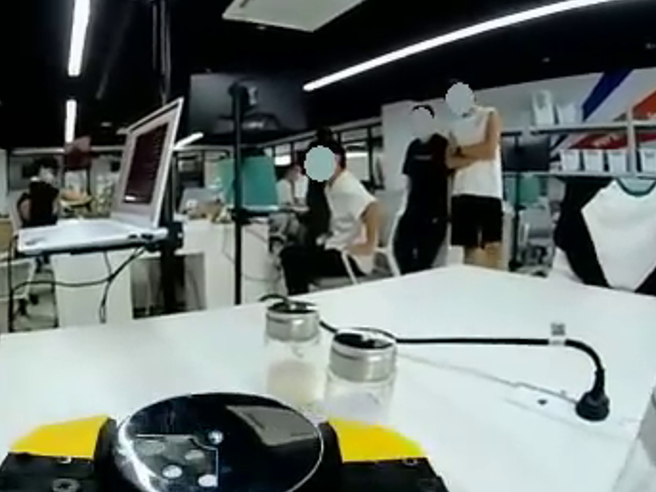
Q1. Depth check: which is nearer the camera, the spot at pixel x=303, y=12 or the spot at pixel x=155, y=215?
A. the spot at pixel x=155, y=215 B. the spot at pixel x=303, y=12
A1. A

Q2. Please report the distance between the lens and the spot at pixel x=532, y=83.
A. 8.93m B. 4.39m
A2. B

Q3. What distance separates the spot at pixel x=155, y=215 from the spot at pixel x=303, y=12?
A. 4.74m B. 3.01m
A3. B

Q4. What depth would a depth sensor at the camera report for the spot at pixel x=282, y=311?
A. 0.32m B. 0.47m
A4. A

